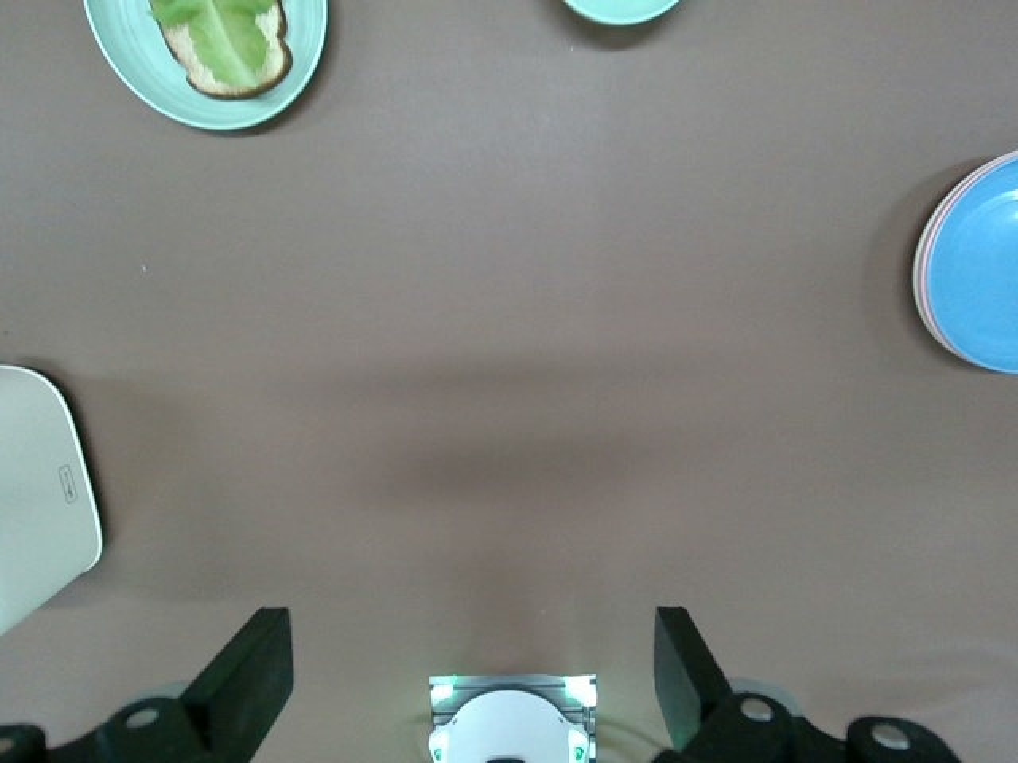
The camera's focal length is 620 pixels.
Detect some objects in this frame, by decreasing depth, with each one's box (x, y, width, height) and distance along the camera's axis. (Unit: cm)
blue plate: [924, 154, 94, 220]; 57.4 cm
mint green plate: [84, 0, 244, 130]; 52.1 cm
bread slice with lettuce: [150, 0, 141, 99]; 49.2 cm

